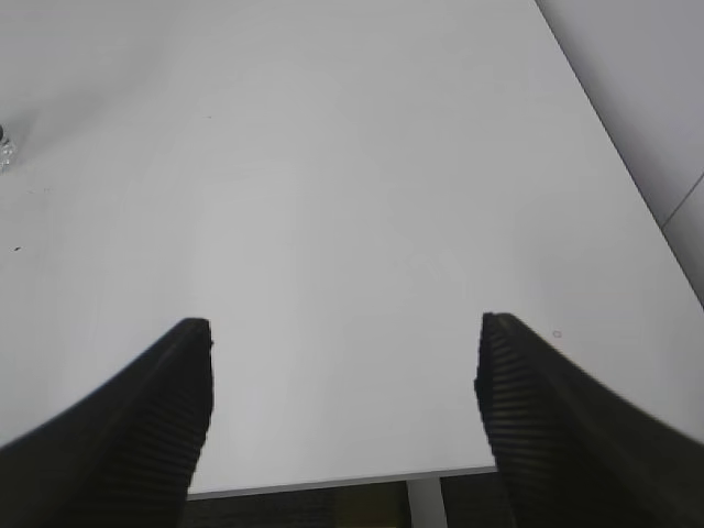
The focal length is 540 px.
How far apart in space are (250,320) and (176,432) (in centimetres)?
29.6

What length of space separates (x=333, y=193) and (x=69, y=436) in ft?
1.29

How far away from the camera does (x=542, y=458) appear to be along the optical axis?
8.9 cm

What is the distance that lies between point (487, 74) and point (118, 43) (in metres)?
0.39

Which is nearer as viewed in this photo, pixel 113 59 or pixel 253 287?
pixel 253 287

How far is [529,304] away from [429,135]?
18.8cm

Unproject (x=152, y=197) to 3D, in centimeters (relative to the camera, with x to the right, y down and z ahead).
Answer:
(-16.8, -3.9, 45.1)

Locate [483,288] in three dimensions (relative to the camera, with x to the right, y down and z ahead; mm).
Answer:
(98, 34, 412)

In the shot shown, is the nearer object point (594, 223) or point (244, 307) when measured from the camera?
point (244, 307)

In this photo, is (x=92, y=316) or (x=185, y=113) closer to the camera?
(x=92, y=316)

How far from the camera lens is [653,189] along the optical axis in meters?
0.50

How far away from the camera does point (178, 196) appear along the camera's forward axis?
1.486 ft

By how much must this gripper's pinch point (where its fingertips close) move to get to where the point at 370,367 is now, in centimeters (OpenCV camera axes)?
(1.2, 6.0, 25.1)

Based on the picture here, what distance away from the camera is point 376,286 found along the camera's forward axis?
0.41 m

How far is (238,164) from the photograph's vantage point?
47.7 cm

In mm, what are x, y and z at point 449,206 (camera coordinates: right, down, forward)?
(81, -32, 458)

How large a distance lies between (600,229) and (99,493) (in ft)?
1.48

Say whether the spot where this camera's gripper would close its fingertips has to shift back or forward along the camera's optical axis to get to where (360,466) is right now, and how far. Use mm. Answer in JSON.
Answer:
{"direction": "forward", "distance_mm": 214}

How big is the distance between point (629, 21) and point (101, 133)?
0.50 meters

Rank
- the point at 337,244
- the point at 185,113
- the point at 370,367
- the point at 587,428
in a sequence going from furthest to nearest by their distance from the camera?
the point at 185,113
the point at 337,244
the point at 370,367
the point at 587,428

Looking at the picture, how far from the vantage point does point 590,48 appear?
589mm

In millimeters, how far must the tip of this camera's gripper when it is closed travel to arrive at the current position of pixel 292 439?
246

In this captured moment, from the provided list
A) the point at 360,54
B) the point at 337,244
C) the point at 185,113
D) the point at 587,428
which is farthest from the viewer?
the point at 360,54

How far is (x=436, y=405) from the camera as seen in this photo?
0.36 metres

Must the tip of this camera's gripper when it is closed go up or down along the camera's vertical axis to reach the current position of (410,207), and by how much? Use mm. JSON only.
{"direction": "up", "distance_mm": 56}

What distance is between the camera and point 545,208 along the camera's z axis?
460 millimetres

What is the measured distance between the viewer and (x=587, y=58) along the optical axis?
0.59 m
